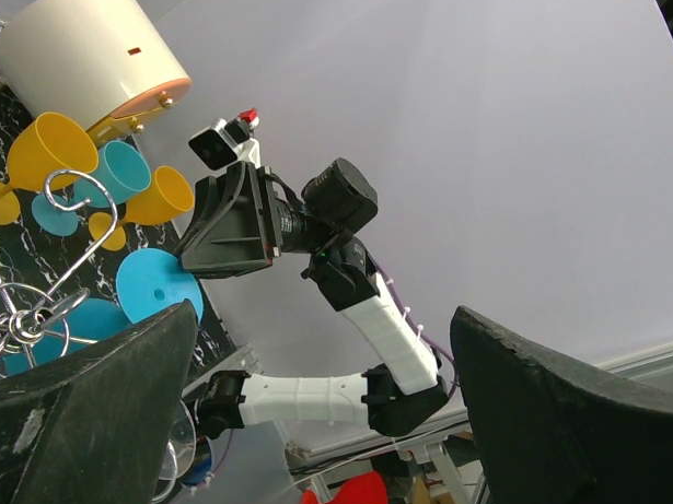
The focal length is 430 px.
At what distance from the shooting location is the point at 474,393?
124 mm

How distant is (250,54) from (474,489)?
997 millimetres

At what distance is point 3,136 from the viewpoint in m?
0.64

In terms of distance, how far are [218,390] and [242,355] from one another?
0.29 meters

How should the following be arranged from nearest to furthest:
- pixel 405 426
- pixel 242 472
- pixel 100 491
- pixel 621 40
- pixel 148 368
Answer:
pixel 100 491 → pixel 148 368 → pixel 405 426 → pixel 621 40 → pixel 242 472

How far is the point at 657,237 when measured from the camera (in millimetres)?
727

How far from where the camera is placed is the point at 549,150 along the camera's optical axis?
2.433ft

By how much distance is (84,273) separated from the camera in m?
0.67

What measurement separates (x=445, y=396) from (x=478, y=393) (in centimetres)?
49.9

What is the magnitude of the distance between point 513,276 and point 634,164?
265 millimetres

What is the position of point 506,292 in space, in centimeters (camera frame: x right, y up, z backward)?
(31.7, -7.6, -80.9)

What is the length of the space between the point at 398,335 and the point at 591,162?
473 millimetres

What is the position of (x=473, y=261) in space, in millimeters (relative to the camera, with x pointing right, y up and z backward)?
(258, -18, -815)

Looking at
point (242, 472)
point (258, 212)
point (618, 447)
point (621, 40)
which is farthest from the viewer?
point (242, 472)

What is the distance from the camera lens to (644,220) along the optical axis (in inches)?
28.59

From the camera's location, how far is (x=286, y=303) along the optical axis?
93.7 centimetres

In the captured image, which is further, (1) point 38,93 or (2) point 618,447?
(1) point 38,93

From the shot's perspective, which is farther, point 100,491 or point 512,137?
point 512,137

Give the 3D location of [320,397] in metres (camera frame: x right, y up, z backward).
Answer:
(-0.024, -0.214, -0.631)

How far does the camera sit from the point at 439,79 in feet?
2.53

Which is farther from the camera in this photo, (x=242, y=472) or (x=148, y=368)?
(x=242, y=472)

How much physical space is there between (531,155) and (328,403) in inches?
21.23

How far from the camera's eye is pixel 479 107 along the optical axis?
2.494ft
